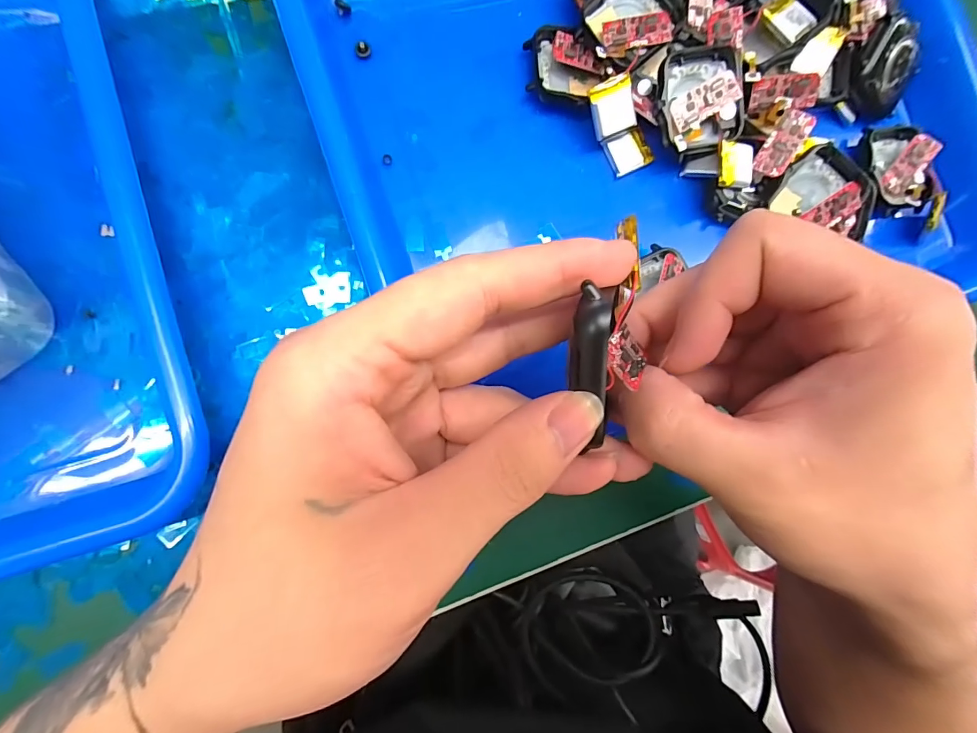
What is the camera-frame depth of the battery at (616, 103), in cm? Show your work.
Edges: (608, 79), (617, 134)
Actual size across the line of sight: about 2.5 cm
Size in pixels = sqrt((617 - 608)^2 + (134 - 79)^2) = 56 px
Focal length: about 420 px
Distance = focal length * actual size / size in pixels = 420 * 2.5 / 56 = 18.8 cm
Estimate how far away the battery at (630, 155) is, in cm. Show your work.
Edges: (608, 161), (647, 143)
Actual size across the line of sight: about 2.1 cm
Size in pixels = sqrt((647 - 608)^2 + (161 - 143)^2) = 43 px
Distance = focal length * actual size / size in pixels = 420 * 2.1 / 43 = 20.5 cm
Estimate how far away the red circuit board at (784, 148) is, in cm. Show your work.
Edges: (803, 111), (757, 180)
Actual size across the line of sight: about 4.0 cm
Size in pixels = sqrt((803 - 757)^2 + (180 - 111)^2) = 83 px
Distance = focal length * actual size / size in pixels = 420 * 4.0 / 83 = 20.2 cm
